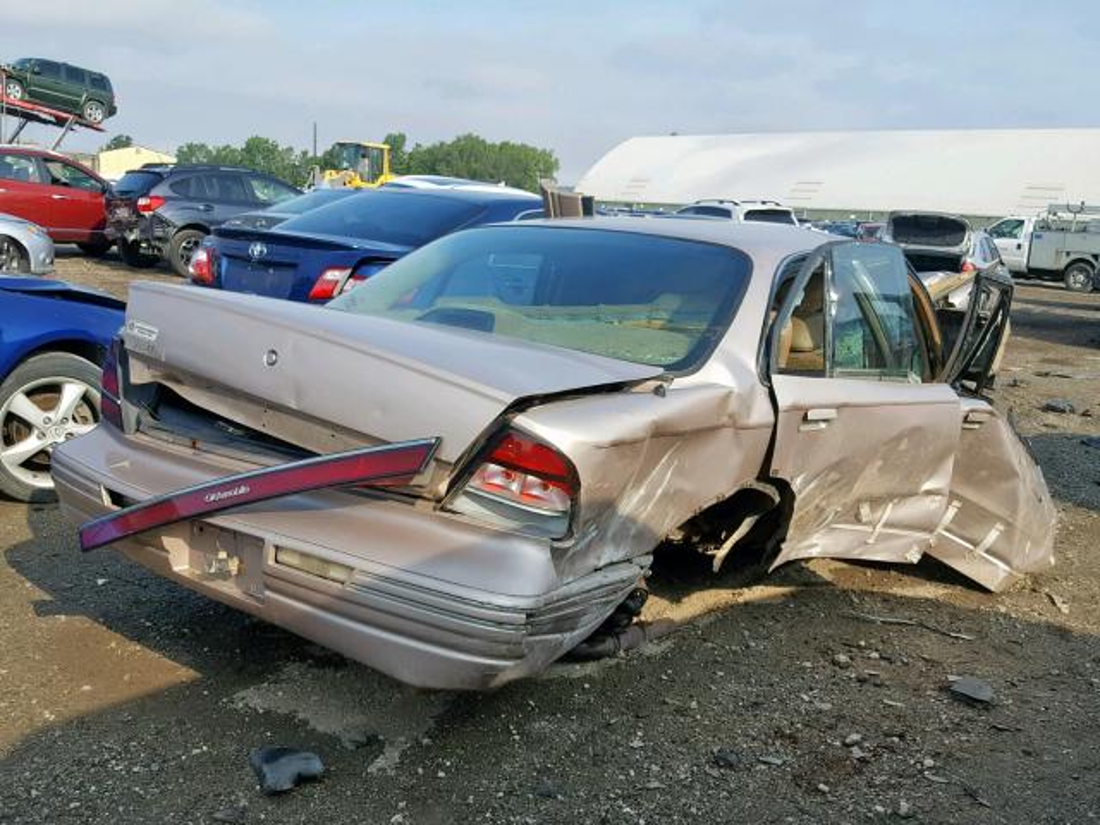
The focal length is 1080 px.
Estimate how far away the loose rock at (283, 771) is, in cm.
281.8
